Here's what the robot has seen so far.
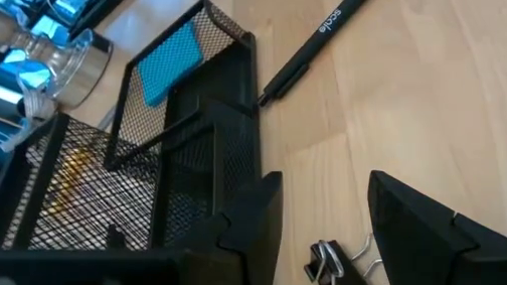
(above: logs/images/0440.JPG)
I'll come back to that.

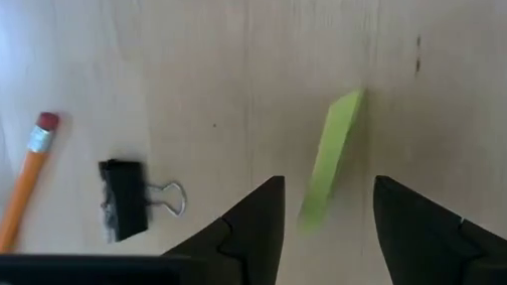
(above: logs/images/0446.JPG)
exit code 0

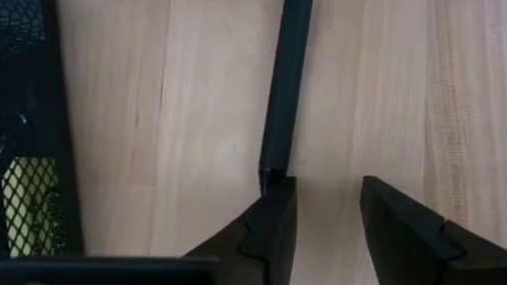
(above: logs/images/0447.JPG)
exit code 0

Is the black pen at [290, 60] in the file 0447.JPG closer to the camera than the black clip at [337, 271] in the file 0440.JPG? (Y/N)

Y

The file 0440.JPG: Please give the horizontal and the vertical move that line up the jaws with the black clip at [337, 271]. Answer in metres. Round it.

right: 0.01 m and down: 0.05 m

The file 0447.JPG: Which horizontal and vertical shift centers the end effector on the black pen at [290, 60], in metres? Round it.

left: 0.01 m and up: 0.04 m

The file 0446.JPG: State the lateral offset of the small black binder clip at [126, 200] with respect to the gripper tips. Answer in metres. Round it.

left: 0.08 m

